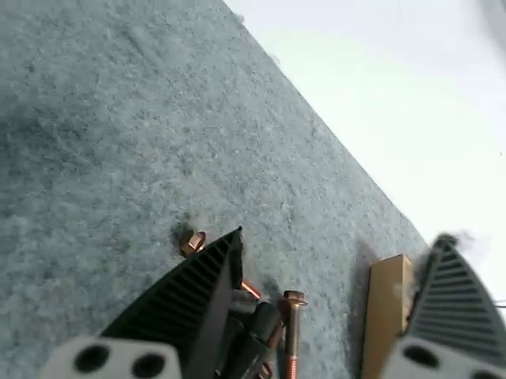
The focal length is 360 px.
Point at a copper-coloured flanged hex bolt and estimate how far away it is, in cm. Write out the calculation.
Pixel: (192, 241)
Opposite edges: (180, 248), (205, 234)
Size in the image = sqrt((205 - 180)^2 + (248 - 234)^2) = 29 px
Physical size ≈ 1.7 cm
Distance from the camera = focal length * physical size / size in the image = 360 * 1.7 / 29 = 21.1 cm
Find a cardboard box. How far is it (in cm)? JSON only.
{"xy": [389, 302], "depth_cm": 34.6}
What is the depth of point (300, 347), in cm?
27.2
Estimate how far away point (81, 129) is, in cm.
21.1
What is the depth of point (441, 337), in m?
0.08
